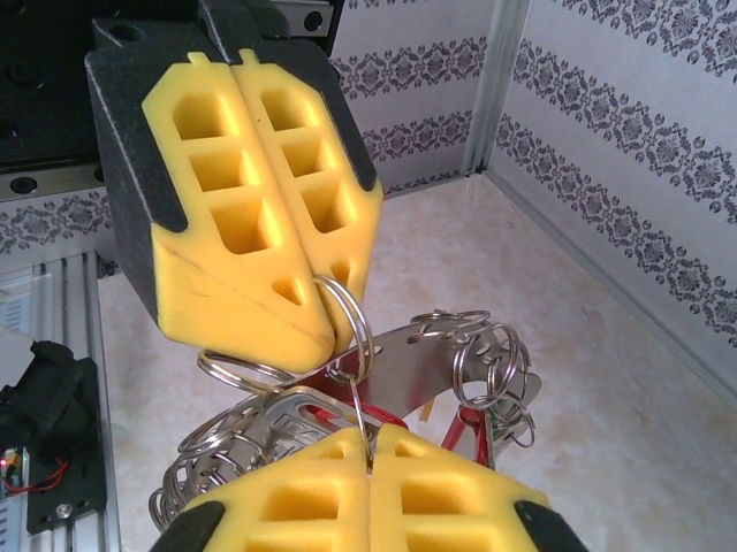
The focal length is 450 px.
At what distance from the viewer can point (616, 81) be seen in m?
0.627

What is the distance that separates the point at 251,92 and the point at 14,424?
18.19 inches

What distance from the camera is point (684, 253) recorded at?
609 mm

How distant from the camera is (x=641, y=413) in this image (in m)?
0.557

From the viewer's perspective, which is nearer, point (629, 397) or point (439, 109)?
point (629, 397)

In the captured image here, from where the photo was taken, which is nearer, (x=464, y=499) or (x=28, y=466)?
(x=464, y=499)

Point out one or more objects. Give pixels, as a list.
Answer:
- keys (457, 437)

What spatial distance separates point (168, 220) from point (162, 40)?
4.2 centimetres

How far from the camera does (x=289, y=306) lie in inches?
3.39

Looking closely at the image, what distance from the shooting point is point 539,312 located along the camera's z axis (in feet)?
2.175

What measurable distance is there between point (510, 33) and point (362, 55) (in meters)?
0.265

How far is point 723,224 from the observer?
55.5 centimetres

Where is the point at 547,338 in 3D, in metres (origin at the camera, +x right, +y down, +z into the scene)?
(0.250, 0.081, 0.631)

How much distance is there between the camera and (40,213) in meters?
0.646

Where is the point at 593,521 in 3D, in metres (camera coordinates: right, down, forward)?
(0.237, 0.254, 0.473)

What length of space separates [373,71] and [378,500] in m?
0.753

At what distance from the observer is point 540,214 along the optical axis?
0.822 meters

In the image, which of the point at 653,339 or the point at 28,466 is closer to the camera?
the point at 28,466
